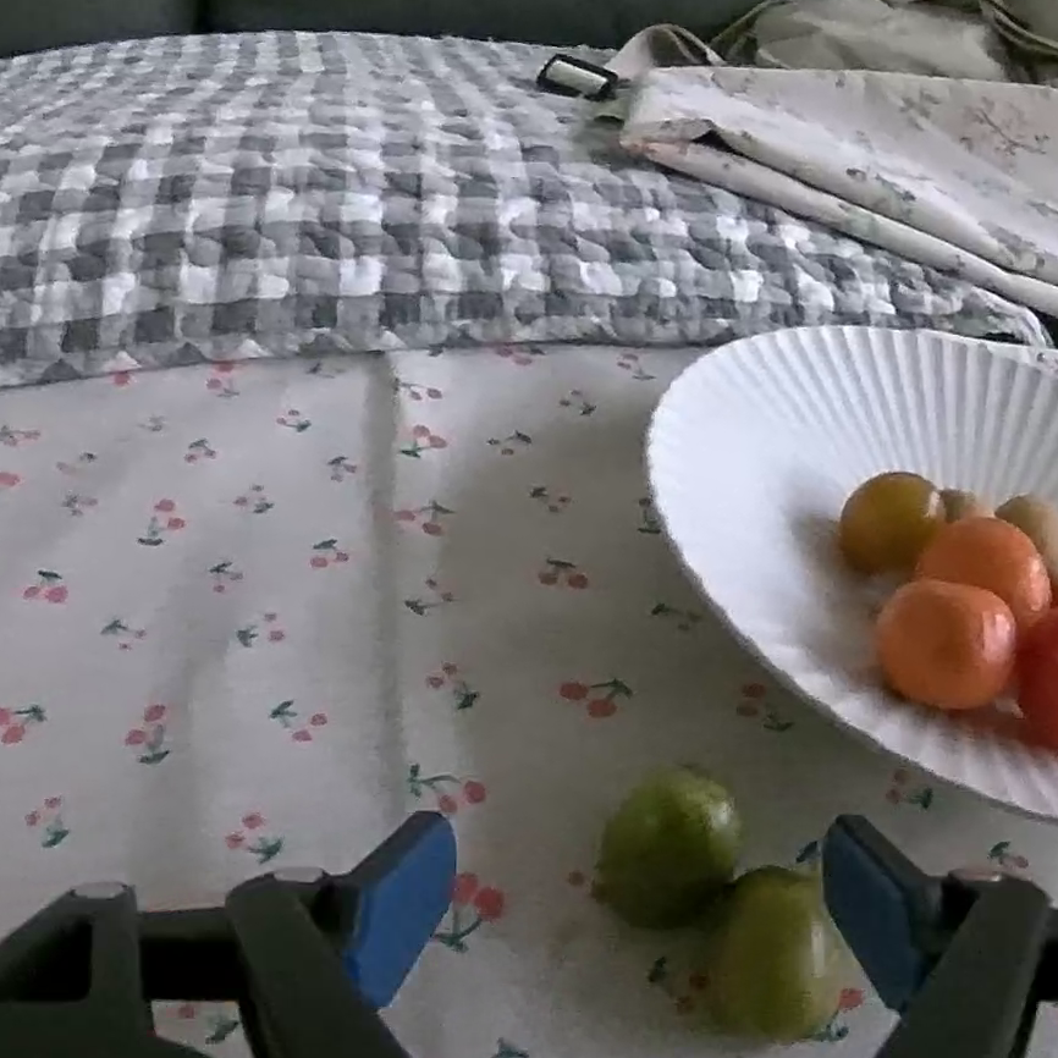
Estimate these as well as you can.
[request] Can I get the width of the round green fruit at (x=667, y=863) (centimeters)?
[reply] about 2.8 centimeters
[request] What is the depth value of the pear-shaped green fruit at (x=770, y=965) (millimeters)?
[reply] about 161 millimeters
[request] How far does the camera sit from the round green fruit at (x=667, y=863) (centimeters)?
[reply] about 17.4 centimeters
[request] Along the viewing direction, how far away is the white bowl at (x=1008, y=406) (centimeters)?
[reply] about 31.2 centimeters
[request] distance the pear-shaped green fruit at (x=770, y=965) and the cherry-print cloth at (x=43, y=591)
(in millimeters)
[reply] about 218 millimeters
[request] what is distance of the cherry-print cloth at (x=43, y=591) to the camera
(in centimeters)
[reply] about 22.1 centimeters
